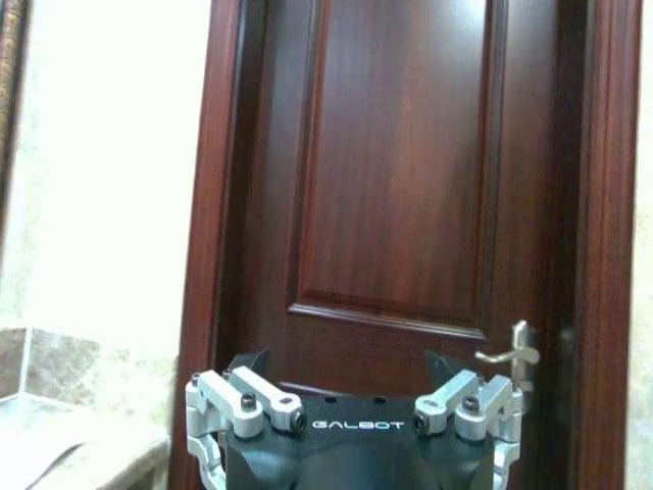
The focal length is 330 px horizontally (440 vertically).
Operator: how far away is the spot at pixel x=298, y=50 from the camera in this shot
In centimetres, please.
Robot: 80.4 cm.
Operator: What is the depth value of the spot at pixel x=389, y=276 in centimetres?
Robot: 74.5 cm.
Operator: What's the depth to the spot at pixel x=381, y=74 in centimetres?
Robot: 77.2 cm.
